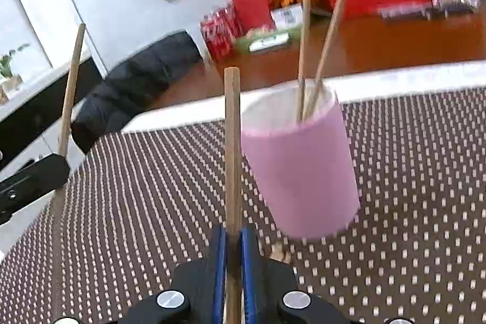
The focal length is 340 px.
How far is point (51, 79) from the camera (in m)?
1.242
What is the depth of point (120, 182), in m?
0.494
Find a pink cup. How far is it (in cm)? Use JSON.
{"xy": [302, 164], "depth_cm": 23.4}
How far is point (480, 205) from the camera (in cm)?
22.0
